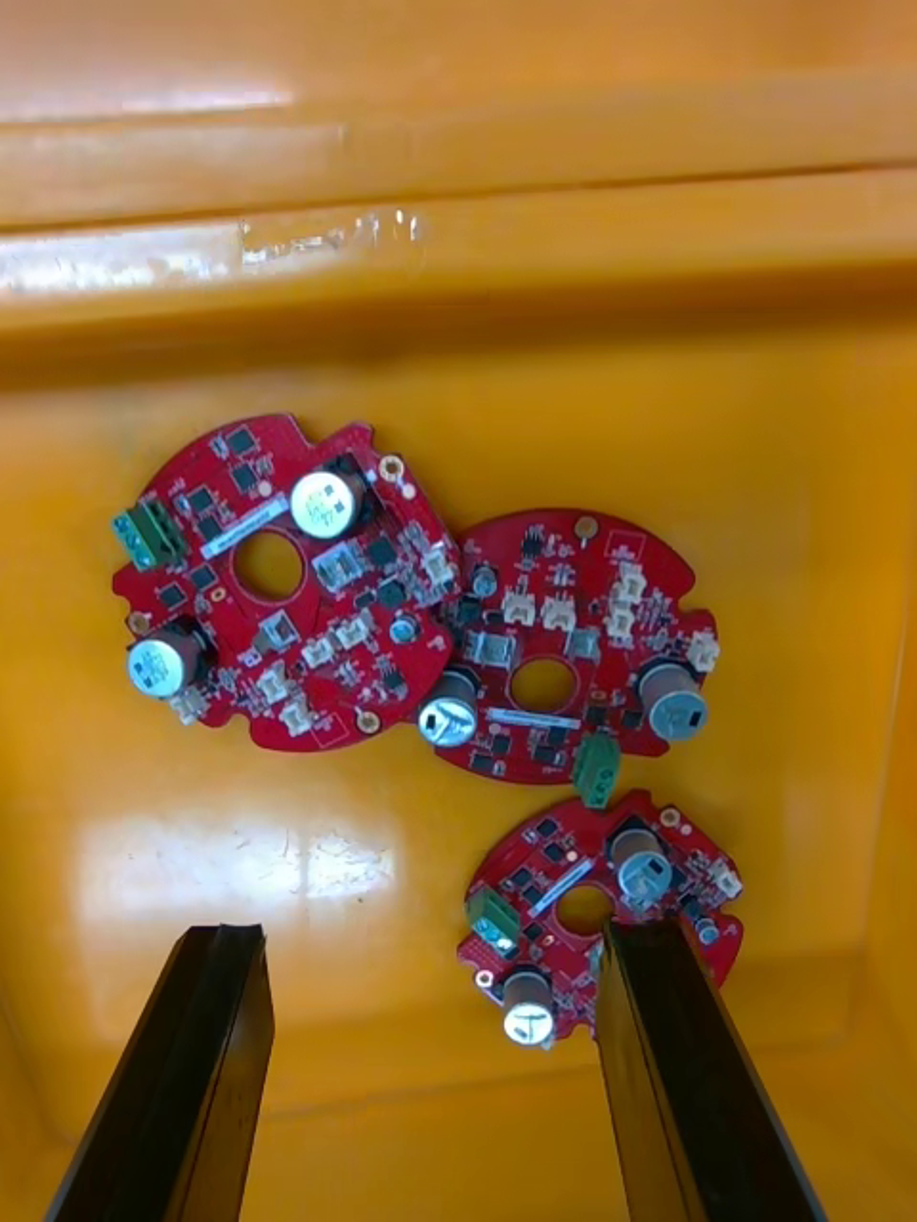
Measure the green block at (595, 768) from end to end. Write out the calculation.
Real span: about 2.2 cm
Endpoints: (586, 807), (604, 735)
Apparent span = sqrt((604 - 586)^2 + (807 - 735)^2) = 74 px
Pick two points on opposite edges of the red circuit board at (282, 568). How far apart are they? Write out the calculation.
Real span: about 9.1 cm
Endpoints: (206, 434), (374, 732)
Apparent span = sqrt((374 - 206)^2 + (732 - 434)^2) = 342 px
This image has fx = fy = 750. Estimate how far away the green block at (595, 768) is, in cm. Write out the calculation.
Depth = focal length * real span / apparent span = 750 * 2.2 / 74 = 22.3 cm
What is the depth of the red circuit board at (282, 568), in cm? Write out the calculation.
Depth = focal length * real span / apparent span = 750 * 9.1 / 342 = 20.0 cm
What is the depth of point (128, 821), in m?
0.229
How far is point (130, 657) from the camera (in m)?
0.191
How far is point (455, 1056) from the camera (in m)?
0.271
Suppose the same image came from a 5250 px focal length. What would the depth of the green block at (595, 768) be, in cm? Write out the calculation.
Depth = focal length * real span / apparent span = 5250 * 2.2 / 74 = 156.1 cm
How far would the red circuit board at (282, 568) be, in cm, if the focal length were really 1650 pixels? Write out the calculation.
Depth = focal length * real span / apparent span = 1650 * 9.1 / 342 = 43.9 cm
